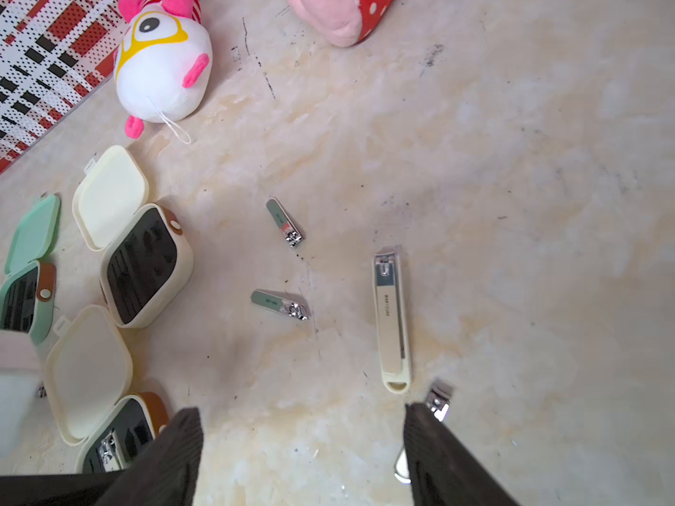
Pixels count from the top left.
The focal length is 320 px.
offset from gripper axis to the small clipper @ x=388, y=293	Right by 6.3 centimeters, down by 3.5 centimeters.
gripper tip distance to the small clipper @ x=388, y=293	14.5 centimeters.
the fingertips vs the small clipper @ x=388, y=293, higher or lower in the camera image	Lower.
